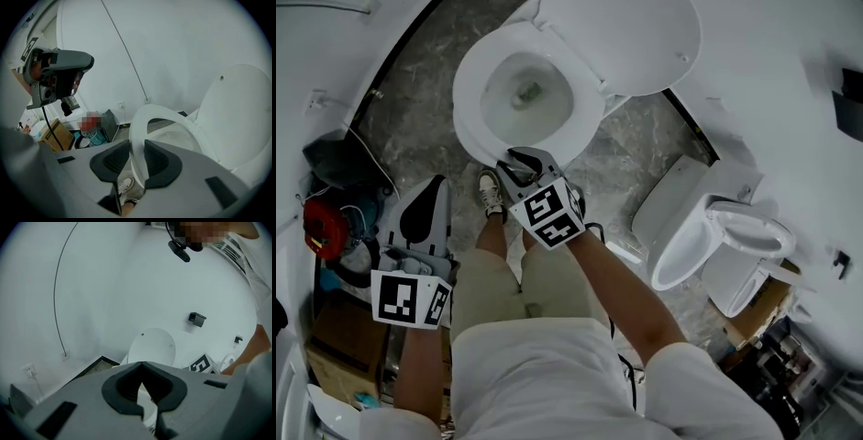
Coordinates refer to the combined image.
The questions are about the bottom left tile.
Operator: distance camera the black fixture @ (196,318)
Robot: Estimated at 24.5 in.
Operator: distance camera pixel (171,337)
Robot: Estimated at 20.7 in.
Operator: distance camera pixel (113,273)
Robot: Estimated at 28.4 in.
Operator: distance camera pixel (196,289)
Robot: Estimated at 24.7 in.
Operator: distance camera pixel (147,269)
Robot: Estimated at 28.4 in.
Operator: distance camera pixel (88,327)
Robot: Estimated at 27.5 in.
